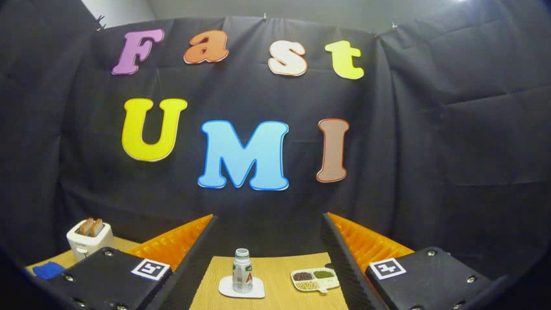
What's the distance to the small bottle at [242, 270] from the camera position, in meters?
0.495 m
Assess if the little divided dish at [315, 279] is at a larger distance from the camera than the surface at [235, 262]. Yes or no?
Yes
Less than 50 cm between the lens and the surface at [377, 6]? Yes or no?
No
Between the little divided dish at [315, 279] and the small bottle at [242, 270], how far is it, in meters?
0.269 m
